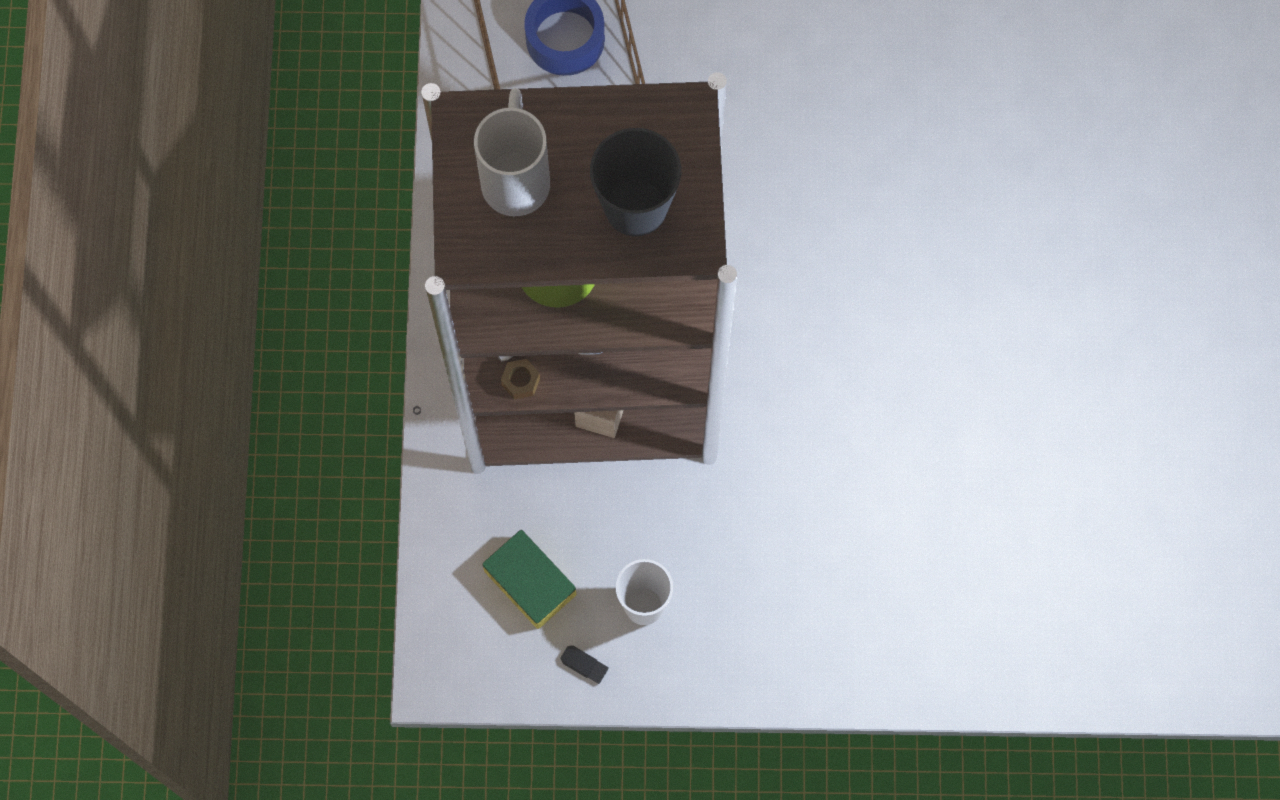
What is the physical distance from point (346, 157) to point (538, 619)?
4.663 feet

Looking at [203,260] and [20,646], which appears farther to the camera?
[203,260]

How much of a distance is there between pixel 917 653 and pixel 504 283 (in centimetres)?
86.0

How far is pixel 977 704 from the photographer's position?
3.063 meters

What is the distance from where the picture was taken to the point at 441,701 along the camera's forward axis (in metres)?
3.064

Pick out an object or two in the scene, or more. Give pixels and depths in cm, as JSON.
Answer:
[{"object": "cup", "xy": [635, 179], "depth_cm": 250.7}]

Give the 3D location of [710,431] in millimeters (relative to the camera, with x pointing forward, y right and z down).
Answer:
(2999, 82, 37)

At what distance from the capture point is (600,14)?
10.689 feet

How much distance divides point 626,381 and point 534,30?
565 millimetres

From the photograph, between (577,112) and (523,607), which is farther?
(523,607)

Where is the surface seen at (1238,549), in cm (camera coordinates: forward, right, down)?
(311.5, 72.3, 18.1)

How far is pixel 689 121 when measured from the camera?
2529 millimetres

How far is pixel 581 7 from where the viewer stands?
3283 millimetres

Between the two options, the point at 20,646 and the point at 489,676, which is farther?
the point at 489,676

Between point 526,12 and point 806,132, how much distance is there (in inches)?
15.16

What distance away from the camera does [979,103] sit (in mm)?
3276

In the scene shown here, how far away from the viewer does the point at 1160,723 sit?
10.027ft

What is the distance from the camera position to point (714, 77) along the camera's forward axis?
2541mm
